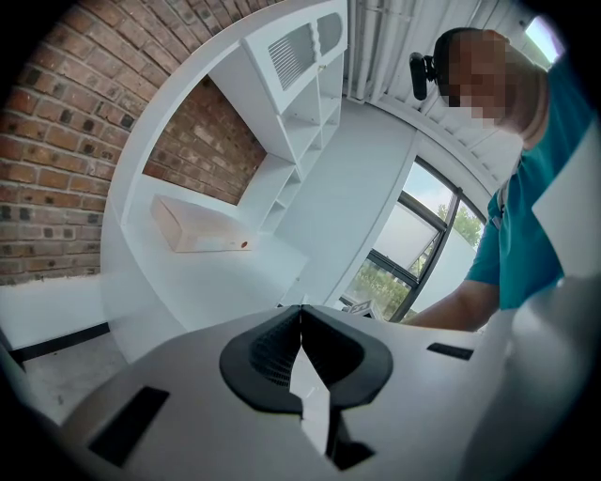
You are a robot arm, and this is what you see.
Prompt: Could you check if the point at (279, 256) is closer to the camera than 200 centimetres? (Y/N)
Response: Y.

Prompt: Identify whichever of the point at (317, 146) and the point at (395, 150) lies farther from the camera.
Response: The point at (395, 150).

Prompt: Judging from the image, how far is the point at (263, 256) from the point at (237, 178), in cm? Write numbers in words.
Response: Sixty-one centimetres.

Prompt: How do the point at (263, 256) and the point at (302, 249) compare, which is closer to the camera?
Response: The point at (263, 256).

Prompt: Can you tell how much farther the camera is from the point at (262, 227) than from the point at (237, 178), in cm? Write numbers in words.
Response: Twenty-eight centimetres.

